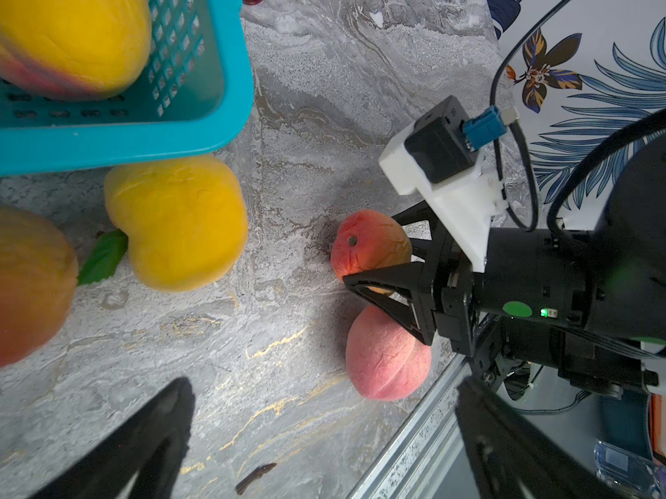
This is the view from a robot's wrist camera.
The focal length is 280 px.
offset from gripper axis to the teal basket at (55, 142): Left 9.0 cm, up 7.2 cm
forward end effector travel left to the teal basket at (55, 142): 3.3 cm
